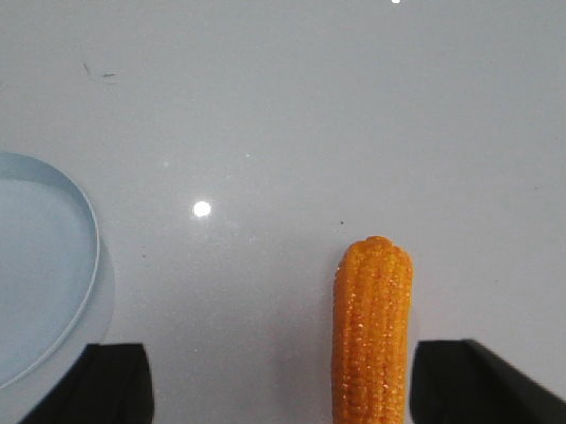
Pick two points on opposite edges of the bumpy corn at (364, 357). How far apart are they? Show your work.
True size ~ 4.0 cm
Endpoints: (332, 356), (406, 360)
Size in pixels = sqrt((406 - 332)**2 + (360 - 356)**2) = 74 px
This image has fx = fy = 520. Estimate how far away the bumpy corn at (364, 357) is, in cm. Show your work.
Distance from the camera = focal length * true size / size in pixels = 520 * 4.0 / 74 = 28.1 cm
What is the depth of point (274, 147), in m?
0.405
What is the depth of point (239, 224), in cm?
37.4
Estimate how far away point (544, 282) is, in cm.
34.9
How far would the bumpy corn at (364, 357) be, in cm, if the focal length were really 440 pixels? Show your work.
Distance from the camera = focal length * true size / size in pixels = 440 * 4.0 / 74 = 23.8 cm
